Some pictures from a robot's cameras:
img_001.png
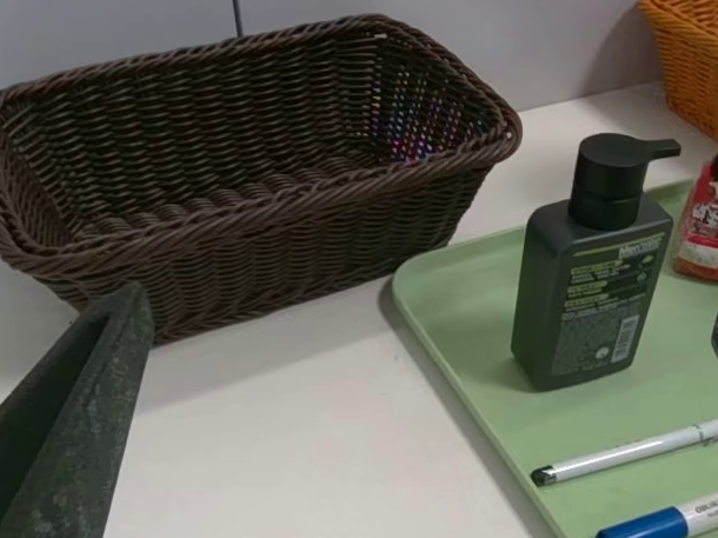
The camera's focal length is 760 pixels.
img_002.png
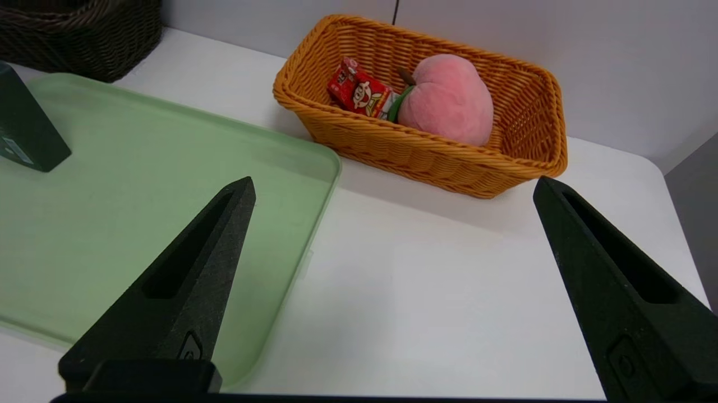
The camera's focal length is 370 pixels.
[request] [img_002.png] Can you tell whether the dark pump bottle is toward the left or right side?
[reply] left
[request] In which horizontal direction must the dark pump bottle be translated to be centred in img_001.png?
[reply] left
